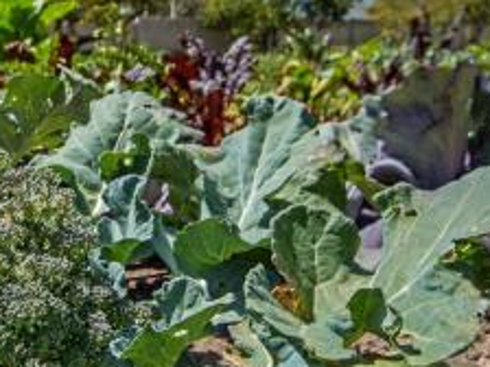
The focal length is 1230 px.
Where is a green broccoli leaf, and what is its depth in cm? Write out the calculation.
Position in the image: (117, 143)
Edge pixels: (64, 178), (171, 110)
Span in pixels = sqrt((171 - 64)**2 + (178 - 110)**2) = 127 px
Real span ~ 10.5 cm
Distance = focal length * real span / span in pixels = 1230 * 10.5 / 127 = 101.7 cm
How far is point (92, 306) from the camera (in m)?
0.908
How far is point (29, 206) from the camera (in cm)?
91.7
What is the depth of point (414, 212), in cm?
92.6
